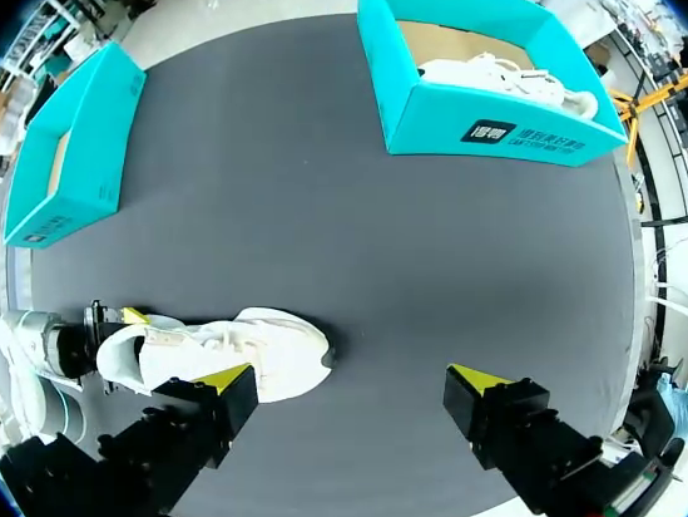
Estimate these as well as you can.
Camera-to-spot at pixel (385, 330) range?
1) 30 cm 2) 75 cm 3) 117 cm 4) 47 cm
1) 30 cm
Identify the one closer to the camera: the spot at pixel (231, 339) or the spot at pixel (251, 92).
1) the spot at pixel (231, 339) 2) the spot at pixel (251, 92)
1) the spot at pixel (231, 339)
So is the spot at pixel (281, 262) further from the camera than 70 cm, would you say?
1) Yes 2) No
2) No
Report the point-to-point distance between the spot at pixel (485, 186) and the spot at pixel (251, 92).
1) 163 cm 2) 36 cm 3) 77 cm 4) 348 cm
2) 36 cm
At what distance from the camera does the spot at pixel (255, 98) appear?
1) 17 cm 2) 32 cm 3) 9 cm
2) 32 cm
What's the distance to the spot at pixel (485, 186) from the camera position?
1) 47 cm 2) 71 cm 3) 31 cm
3) 31 cm
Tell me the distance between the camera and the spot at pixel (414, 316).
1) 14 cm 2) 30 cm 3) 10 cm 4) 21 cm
2) 30 cm
